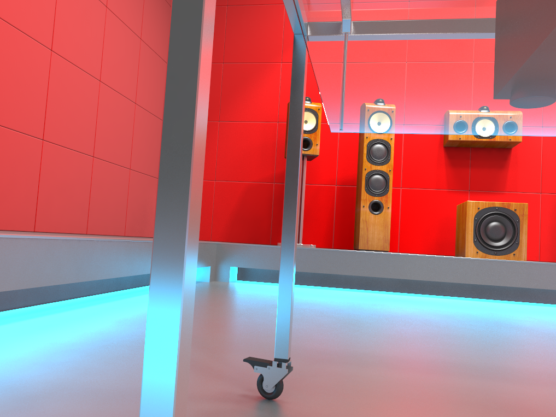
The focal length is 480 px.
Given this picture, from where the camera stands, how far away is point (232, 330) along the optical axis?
4.83ft

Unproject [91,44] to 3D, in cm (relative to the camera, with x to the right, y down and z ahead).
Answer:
(-117, -103, 303)

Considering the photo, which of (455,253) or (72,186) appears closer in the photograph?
(72,186)

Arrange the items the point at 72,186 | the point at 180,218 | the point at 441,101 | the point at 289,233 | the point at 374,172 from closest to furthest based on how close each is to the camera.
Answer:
the point at 180,218
the point at 441,101
the point at 289,233
the point at 72,186
the point at 374,172

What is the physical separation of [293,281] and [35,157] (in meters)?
2.21

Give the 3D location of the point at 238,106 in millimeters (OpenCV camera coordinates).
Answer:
(-327, -849, 4027)

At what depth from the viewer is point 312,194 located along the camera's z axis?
3860mm

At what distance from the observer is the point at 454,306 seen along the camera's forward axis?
8.16ft

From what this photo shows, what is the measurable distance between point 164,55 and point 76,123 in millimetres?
1441

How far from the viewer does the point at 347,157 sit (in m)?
3.84

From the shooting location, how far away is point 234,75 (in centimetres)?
405

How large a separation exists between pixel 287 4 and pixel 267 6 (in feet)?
11.7

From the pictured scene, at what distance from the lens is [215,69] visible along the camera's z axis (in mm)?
4087

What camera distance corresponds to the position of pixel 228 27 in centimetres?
410

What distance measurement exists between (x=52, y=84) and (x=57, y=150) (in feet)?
1.18

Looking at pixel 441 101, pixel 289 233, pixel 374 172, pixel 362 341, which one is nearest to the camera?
pixel 441 101

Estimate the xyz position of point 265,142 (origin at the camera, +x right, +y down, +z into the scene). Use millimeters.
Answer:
(-98, -536, 3961)

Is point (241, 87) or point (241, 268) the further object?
point (241, 87)

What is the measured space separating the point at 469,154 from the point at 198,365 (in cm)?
319

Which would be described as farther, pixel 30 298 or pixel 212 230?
pixel 212 230

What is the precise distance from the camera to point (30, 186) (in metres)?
2.55

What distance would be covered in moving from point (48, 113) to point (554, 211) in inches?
135

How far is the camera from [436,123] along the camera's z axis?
758 mm
